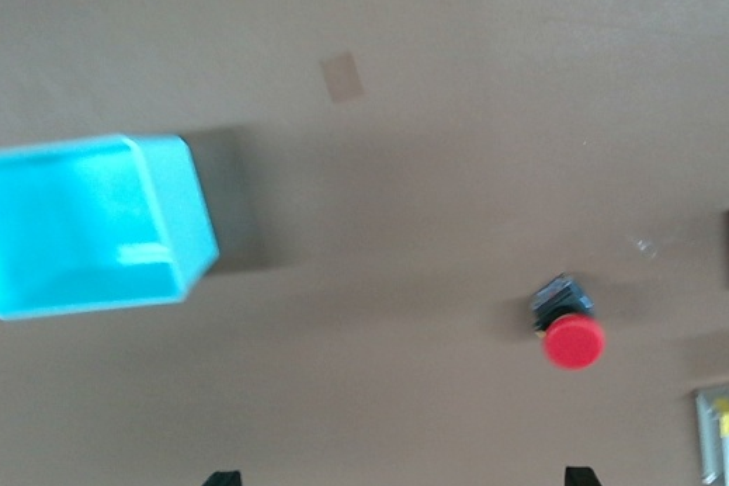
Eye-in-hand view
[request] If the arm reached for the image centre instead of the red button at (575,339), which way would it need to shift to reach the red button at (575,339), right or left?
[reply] Right
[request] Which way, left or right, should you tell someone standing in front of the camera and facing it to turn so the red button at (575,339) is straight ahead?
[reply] Left
